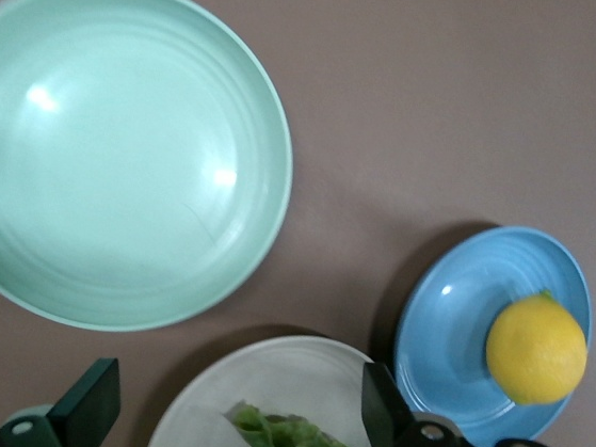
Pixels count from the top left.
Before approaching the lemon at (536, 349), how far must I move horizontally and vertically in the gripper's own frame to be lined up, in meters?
0.212 m to the right / 0.043 m down
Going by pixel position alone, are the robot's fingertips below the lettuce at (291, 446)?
No
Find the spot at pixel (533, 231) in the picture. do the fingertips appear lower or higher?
Lower
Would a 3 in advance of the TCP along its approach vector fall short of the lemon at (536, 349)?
Yes
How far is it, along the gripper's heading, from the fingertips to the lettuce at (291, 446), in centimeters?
11.7 cm
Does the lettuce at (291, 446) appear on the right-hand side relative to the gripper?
Yes
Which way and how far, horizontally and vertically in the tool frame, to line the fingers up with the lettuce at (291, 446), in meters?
0.027 m to the right / 0.104 m down
